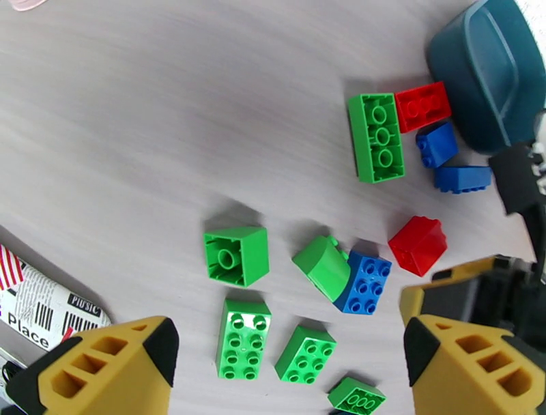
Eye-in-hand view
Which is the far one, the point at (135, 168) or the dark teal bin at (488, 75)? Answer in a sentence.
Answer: The more distant is the dark teal bin at (488, 75).
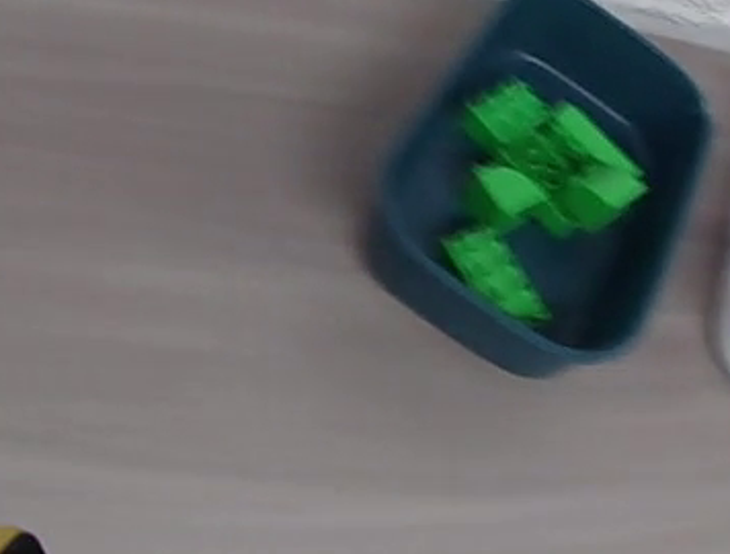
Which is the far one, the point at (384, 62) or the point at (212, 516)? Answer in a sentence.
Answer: The more distant is the point at (384, 62).
